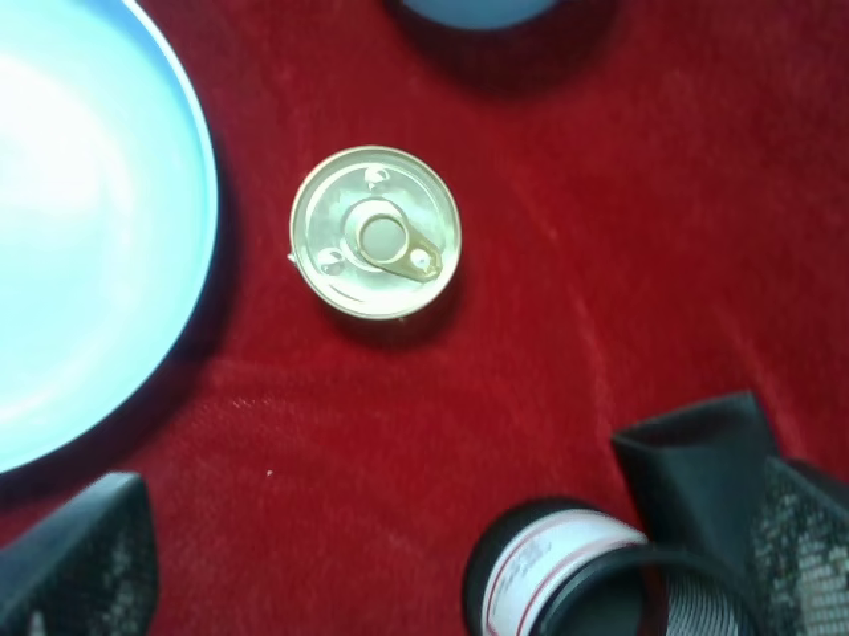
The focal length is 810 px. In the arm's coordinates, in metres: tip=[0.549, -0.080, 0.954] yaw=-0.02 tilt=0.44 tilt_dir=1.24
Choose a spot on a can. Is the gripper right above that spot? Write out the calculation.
Can: pixel (376, 237)
Where the gripper would land: (336, 403)
Offset right in the image ≈ 0.013 m
Offset up in the image ≈ 0.066 m
Image right, in the arm's axes = (cos(yaw), sin(yaw)) = (cos(-0.02), sin(-0.02)) = (1.000, -0.020)
Image up, in the arm's axes = (-sin(yaw), cos(yaw)) = (0.020, 1.000)
Move = offset right × image right + offset up × image up = 0.013 × (1.000, -0.020) + 0.066 × (0.020, 1.000) = (0.014, 0.066) m
New position = tip + move = (0.549, -0.080) + (0.014, 0.066) = (0.563, -0.014) m
Length of the move = √(0.014² + 0.066²) = 0.067 m
Lined up (within 0.02 m)? 0.067 ≥ 0.02, so no
